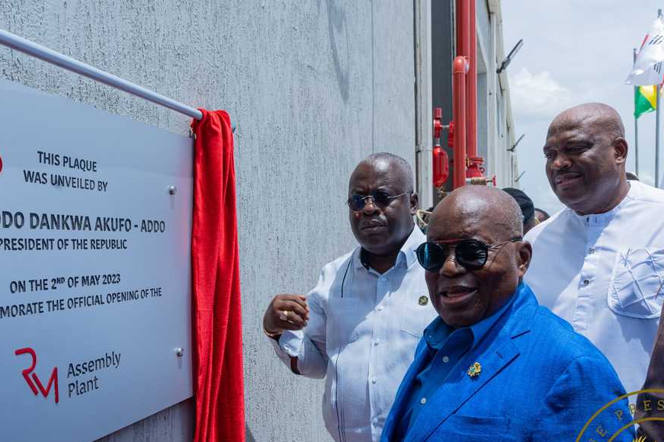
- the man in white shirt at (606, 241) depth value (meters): 2.1
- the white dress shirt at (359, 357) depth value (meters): 2.1
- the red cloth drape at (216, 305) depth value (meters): 2.0
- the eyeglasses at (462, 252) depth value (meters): 1.5
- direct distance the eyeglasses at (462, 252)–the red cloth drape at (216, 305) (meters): 0.7
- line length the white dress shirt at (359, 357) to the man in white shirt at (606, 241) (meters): 0.7
